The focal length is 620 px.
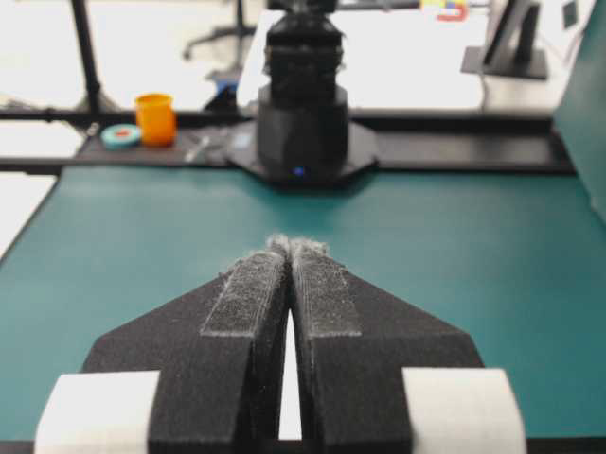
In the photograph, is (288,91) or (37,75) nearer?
(288,91)

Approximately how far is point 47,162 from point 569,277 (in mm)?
615

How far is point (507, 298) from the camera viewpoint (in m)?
0.58

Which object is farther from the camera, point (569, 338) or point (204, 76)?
point (204, 76)

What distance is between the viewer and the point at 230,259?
0.62 metres

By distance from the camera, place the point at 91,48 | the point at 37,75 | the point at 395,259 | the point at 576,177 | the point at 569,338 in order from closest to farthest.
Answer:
the point at 569,338 < the point at 395,259 < the point at 576,177 < the point at 91,48 < the point at 37,75

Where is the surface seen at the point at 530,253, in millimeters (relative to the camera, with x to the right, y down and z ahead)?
(240, 18, 639)

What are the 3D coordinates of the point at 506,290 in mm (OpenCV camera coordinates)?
(197, 52, 587)

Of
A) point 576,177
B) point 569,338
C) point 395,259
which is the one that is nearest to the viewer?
point 569,338

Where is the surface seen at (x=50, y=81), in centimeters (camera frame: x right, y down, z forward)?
(-41.6, -25.9, 102.9)

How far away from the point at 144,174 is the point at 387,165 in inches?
12.13

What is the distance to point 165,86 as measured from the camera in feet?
3.52

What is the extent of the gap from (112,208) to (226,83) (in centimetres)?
35.3

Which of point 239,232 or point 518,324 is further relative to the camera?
point 239,232

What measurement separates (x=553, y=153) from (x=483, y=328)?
1.261 feet

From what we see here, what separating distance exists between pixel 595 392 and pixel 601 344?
0.06 m

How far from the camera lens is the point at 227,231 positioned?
66.7cm

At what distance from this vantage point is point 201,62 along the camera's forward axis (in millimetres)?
1194

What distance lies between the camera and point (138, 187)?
74.5 cm

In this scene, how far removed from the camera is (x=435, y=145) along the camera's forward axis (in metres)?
0.84

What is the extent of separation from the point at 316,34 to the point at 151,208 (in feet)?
0.88

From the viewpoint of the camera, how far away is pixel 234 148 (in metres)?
0.78

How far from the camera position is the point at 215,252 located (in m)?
0.64
